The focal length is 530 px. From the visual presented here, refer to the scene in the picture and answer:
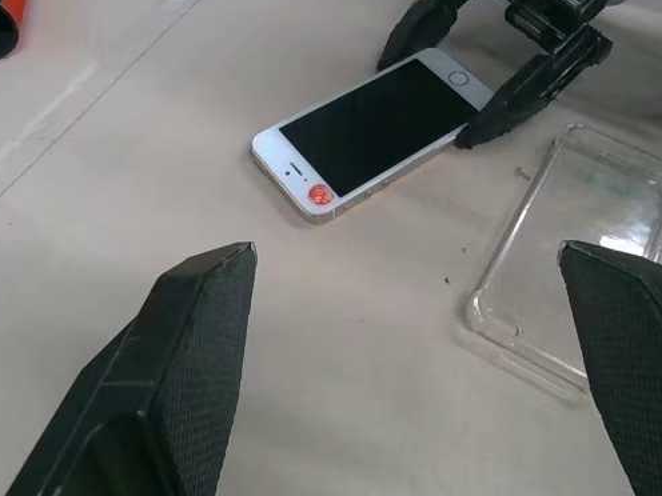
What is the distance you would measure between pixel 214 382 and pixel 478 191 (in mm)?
185

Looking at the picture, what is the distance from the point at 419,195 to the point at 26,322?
0.553 feet

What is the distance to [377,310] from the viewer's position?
20.8 cm

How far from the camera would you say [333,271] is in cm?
21.8

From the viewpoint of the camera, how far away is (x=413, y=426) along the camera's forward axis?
7.24 inches

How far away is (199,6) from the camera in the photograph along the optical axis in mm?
306

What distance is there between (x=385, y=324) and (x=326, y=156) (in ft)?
0.277

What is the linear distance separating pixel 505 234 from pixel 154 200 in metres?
0.155

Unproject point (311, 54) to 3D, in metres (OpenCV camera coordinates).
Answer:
(-0.010, -0.105, 0.283)

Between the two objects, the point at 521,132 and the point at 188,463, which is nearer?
the point at 188,463

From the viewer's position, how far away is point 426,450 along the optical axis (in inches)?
7.06

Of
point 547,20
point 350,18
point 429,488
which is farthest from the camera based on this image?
point 350,18

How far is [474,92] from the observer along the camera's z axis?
0.260 m

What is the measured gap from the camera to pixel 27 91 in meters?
0.277

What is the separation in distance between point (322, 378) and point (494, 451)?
6.5 cm

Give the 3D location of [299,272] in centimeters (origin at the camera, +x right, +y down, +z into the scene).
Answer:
(-1.3, 1.0, 21.8)

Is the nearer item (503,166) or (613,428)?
(613,428)

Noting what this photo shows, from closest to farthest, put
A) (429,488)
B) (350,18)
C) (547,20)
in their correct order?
1. (429,488)
2. (547,20)
3. (350,18)

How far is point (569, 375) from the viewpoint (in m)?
0.190

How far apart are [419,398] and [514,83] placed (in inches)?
5.68

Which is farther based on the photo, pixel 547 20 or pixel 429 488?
pixel 547 20

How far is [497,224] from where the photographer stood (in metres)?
0.227

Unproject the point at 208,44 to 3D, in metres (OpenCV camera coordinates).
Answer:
(-0.066, -0.111, 0.289)
